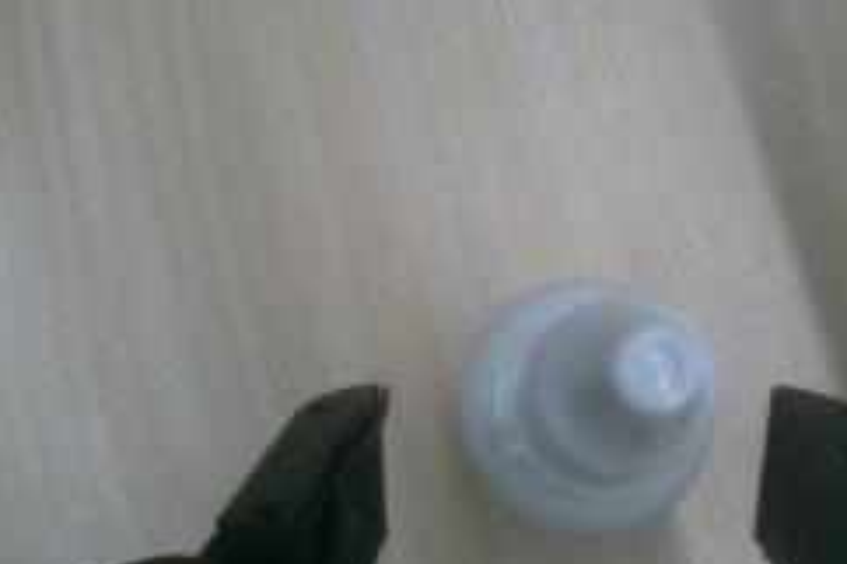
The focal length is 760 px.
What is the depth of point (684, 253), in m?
0.14
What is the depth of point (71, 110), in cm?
14.0
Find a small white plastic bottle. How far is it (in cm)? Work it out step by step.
Pixel: (589, 408)
Edge pixels: (460, 406), (715, 406)
Apparent size = 715 - 460 = 255 px
True size: about 4.6 cm
Depth = focal length * true size / apparent size = 760 * 4.6 / 255 = 13.7 cm
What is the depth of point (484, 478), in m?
0.14
